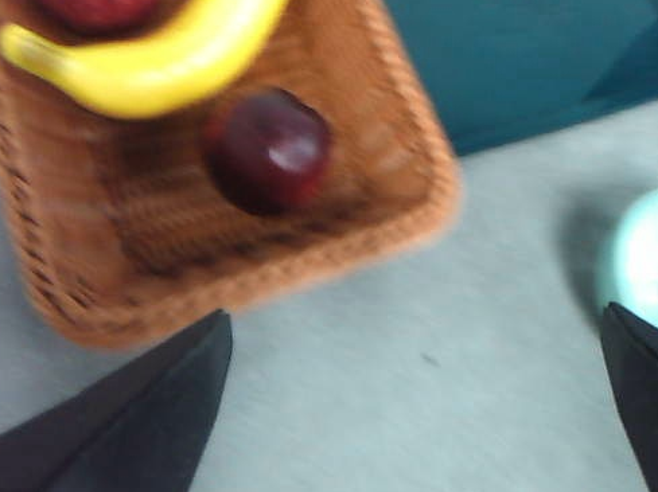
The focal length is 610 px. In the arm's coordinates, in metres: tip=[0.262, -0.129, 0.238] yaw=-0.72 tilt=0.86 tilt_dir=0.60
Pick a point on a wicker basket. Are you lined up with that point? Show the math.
Wicker basket: pixel (132, 249)
Spot straight below the gripper: (308, 421)
Gap right in the image ≈ -0.094 m
Gap up in the image ≈ 0.077 m
Image right, in the arm's axes = (cos(yaw), sin(yaw)) = (cos(-0.72), sin(-0.72)) = (0.752, -0.659)
Image up, in the arm's axes = (-sin(yaw), cos(yaw)) = (0.659, 0.752)
Move = gap right × image right + gap up × image up = -0.094 × (0.752, -0.659) + 0.077 × (0.659, 0.752) = (-0.020, 0.120) m
Goal = tip + move = (0.262, -0.129) + (-0.020, 0.120) = (0.242, -0.009) m
Distance to move = √((-0.020)² + 0.120²) = 0.122 m
Lined up (within 0.02 m)? 0.122 ≥ 0.02, so no
